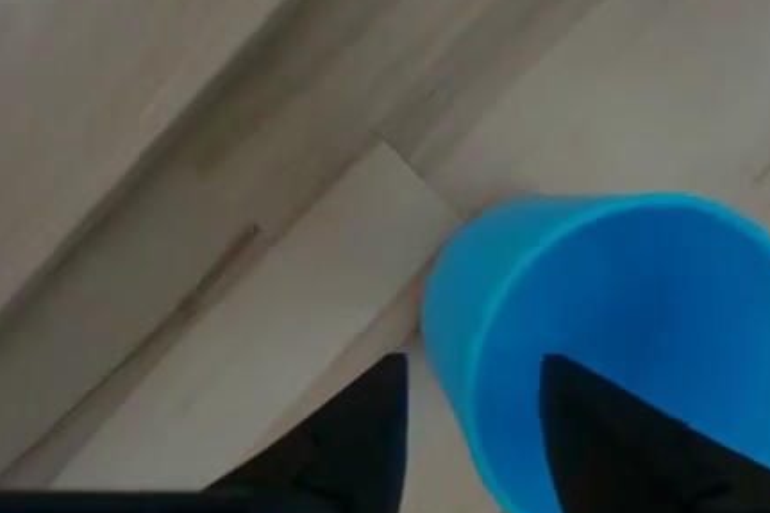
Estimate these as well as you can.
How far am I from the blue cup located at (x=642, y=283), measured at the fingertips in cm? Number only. 10
